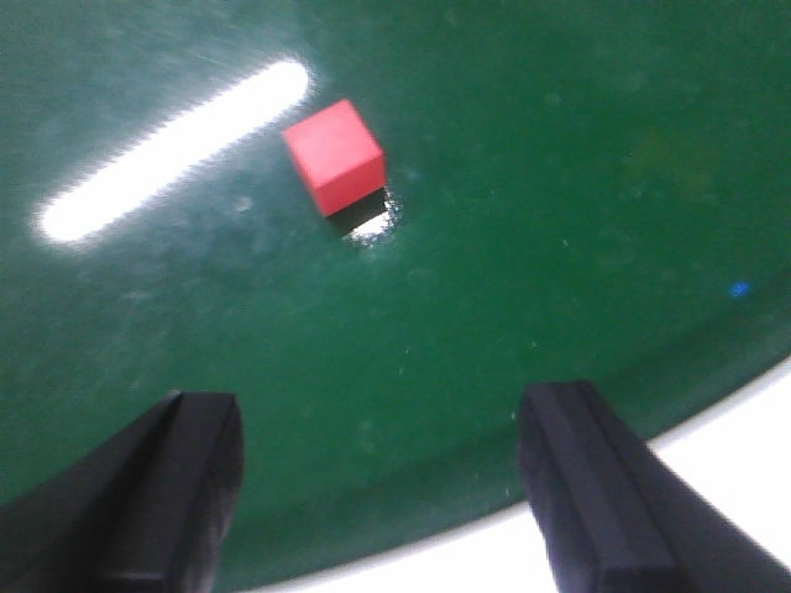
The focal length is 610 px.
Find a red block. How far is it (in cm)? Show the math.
Position in the image: (336, 153)
Edges: (314, 115), (360, 197)
Size in the image = sqrt((360 - 314)**2 + (197 - 115)**2) = 94 px
Physical size ~ 4.6 cm
Depth = focal length * physical size / size in the image = 610 * 4.6 / 94 = 29.9 cm
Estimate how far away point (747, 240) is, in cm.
30.1
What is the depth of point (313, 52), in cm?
34.2
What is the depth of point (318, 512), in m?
0.271
